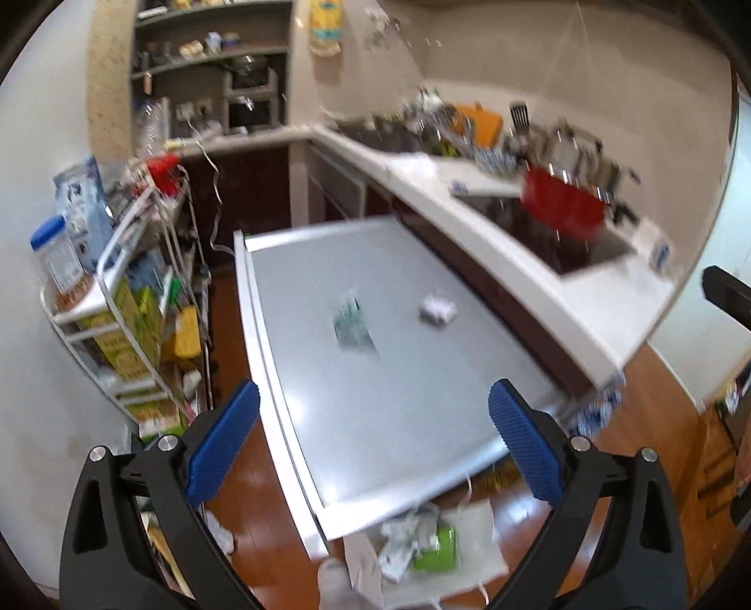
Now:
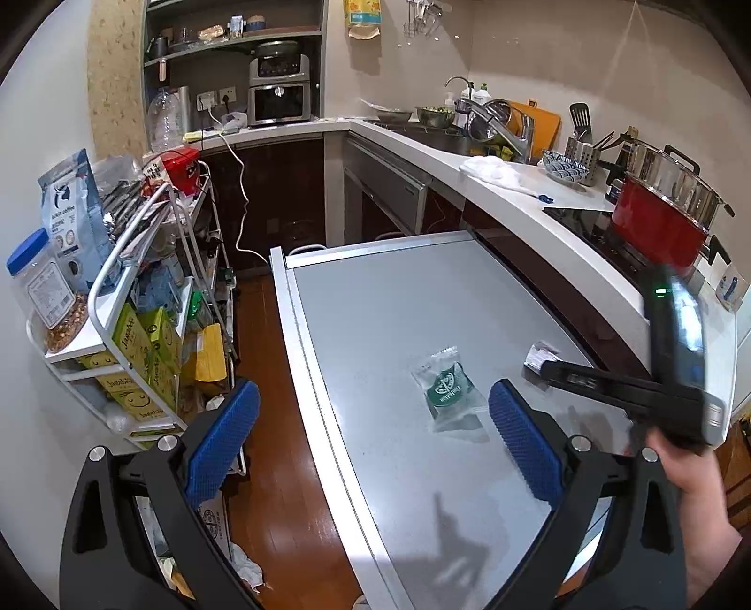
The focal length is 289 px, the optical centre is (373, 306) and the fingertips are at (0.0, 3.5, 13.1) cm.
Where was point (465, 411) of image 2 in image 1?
[361, 332]
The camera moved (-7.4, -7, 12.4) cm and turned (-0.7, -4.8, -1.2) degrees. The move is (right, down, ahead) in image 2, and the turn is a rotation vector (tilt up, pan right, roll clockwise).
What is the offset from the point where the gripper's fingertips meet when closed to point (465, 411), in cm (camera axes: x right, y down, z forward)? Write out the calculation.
In image 1: (361, 332)
Lens distortion: too large to triangulate
Depth ≈ 24.7 cm
Right of the camera ≈ 8.6 cm
Down from the camera ≈ 9.8 cm
Offset = (right, down, depth) - fingertips = (8.6, 9.8, 24.7) - (0.0, 3.5, 13.1) = (8.6, 6.3, 11.6) cm
Between the fingers? no
